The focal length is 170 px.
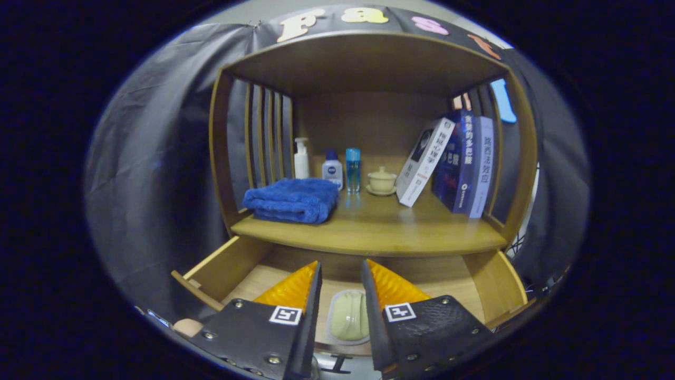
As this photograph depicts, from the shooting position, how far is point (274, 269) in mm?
323

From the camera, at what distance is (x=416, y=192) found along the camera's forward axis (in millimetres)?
368

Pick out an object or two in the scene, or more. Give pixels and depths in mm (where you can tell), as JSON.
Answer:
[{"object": "countertop", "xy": [369, 232], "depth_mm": 281}, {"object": "blue towel", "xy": [293, 200], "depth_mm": 302}, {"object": "books", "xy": [453, 163], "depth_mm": 330}, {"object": "clear tray", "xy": [348, 317]}]

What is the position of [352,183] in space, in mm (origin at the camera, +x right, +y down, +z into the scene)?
(27, -45, 486)

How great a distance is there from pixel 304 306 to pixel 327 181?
0.345 meters

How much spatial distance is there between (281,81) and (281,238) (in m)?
0.445

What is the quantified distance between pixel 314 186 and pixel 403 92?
440 mm

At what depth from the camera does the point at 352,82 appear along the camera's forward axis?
385mm

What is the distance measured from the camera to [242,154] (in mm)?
645

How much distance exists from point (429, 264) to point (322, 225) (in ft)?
0.820

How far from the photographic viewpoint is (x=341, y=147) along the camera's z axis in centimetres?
54.0

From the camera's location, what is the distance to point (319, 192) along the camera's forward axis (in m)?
0.334

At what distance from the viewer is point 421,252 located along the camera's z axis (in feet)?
0.717

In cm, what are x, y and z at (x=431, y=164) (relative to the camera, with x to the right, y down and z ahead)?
(19.5, -8.1, 33.9)

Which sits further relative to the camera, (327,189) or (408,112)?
(408,112)

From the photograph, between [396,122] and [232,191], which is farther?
[396,122]

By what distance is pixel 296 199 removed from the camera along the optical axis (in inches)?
11.82
